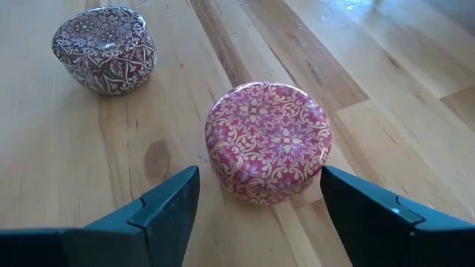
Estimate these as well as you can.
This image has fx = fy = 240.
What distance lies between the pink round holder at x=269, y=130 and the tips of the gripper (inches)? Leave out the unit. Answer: 0.8
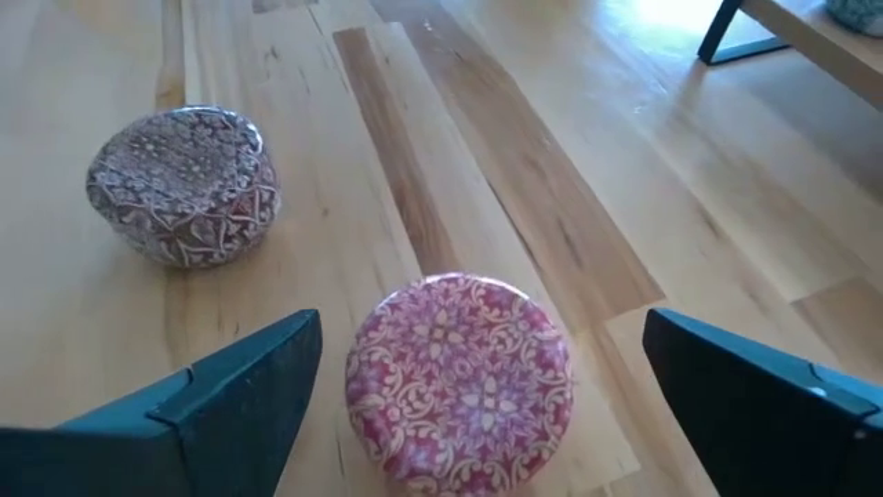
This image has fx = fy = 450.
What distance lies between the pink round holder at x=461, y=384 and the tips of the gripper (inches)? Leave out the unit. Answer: 0.9
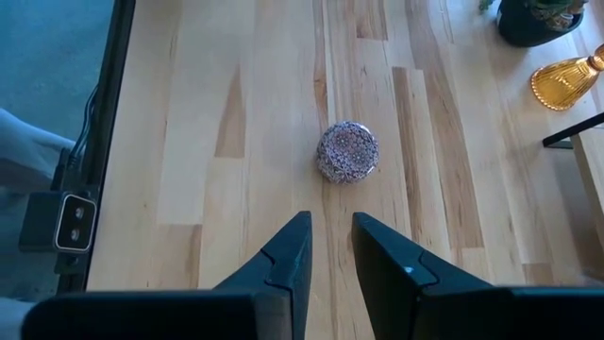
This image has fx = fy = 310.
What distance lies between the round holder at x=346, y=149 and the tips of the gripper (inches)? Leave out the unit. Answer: 8.1
